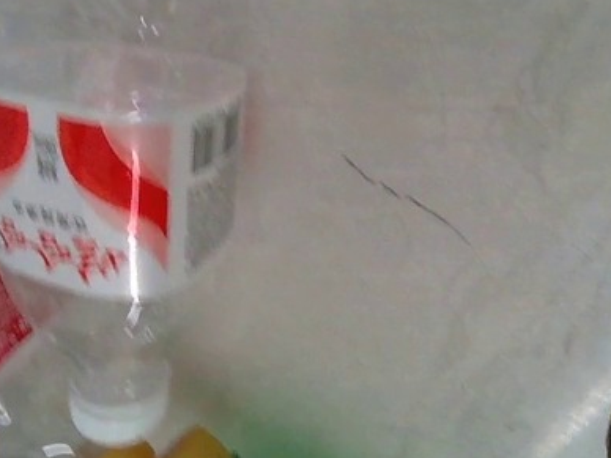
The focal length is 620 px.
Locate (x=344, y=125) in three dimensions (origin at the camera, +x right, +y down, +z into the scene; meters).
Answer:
(0.011, -0.031, 0.180)

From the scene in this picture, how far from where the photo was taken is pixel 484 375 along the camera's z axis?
0.204 metres

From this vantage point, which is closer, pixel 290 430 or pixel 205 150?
pixel 205 150

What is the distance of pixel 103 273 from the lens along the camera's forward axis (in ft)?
0.487

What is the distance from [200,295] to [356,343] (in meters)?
0.058

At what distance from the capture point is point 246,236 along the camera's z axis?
20.6 cm

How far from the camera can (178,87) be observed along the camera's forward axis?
0.153 metres

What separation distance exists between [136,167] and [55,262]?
1.34 inches

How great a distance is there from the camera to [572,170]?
0.552ft

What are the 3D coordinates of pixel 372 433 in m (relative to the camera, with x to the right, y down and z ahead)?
(0.024, 0.073, 0.227)

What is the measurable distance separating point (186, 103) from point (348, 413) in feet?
0.441

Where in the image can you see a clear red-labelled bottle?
[107, 188]

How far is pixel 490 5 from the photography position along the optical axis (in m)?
0.156

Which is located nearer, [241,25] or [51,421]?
[241,25]

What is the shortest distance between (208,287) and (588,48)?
0.141m

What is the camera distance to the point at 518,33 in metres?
0.157

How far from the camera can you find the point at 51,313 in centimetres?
16.1

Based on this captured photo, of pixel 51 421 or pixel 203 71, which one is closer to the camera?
pixel 203 71
